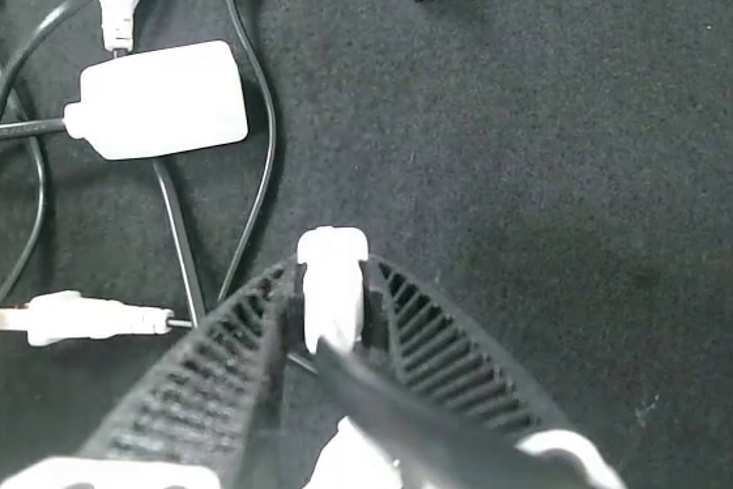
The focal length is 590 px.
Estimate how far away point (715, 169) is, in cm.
18.1
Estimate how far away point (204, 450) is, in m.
0.081
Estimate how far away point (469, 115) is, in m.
0.196
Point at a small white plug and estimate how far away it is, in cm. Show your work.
Location: (59, 317)
Edges: (76, 291), (80, 337)
Apparent size = √((80 − 76)² + (337 − 291)²) = 46 px
Real size ≈ 1.5 cm
Depth = focal length × real size ÷ apparent size = 590 × 1.5 ÷ 46 = 19.2 cm
